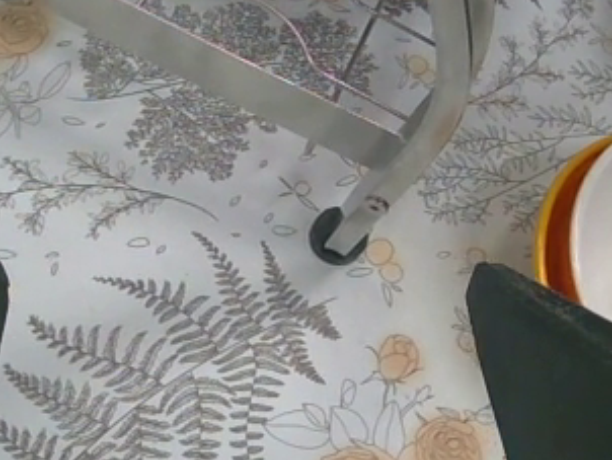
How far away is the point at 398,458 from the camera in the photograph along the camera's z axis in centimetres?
31.2

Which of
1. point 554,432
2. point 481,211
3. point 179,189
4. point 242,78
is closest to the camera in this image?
point 554,432

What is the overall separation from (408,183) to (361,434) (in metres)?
0.111

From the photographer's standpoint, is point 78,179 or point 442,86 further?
point 78,179

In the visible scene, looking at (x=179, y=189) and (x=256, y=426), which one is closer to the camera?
(x=256, y=426)

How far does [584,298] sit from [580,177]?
2.00 inches

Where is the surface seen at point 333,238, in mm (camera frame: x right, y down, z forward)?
(10, 3, 314)

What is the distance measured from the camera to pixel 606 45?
1.315 ft

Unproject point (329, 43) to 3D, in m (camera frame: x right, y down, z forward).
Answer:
(0.010, -0.086, 0.364)

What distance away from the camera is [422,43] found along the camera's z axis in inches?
14.80

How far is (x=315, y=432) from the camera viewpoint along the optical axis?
30.8cm

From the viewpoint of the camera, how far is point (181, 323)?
0.308 metres

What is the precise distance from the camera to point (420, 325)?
0.331 m

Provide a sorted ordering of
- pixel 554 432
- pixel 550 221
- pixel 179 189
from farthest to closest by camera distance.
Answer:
pixel 179 189, pixel 550 221, pixel 554 432

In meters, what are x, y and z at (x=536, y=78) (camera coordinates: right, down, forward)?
(0.109, -0.073, 0.385)

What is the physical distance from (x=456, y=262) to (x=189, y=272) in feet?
0.373

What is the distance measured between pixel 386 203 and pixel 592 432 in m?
0.170

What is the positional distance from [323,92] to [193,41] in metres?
0.104

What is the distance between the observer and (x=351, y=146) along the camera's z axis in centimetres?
28.1

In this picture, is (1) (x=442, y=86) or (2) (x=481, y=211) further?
(2) (x=481, y=211)

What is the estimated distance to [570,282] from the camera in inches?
11.18

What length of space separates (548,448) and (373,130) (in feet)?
0.534

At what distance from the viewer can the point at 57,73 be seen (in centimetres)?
32.8
